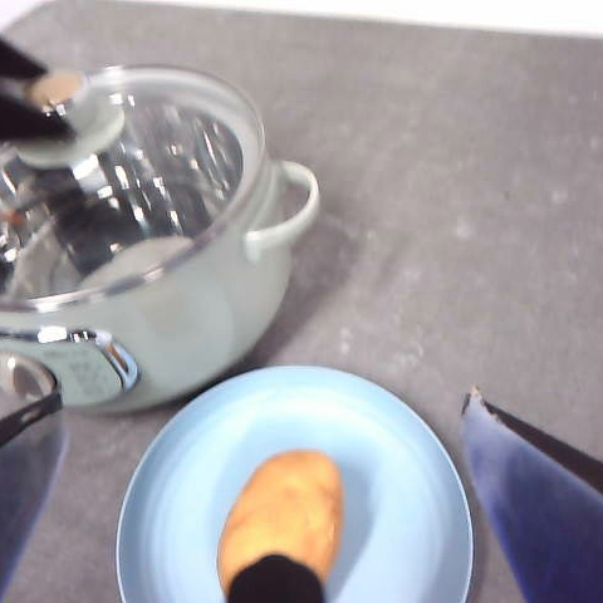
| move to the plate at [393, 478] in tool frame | 7.9 cm to the right / 15.8 cm down / 17.2 cm forward |
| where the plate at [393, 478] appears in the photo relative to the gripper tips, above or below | Below |
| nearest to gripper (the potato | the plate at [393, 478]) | The potato |
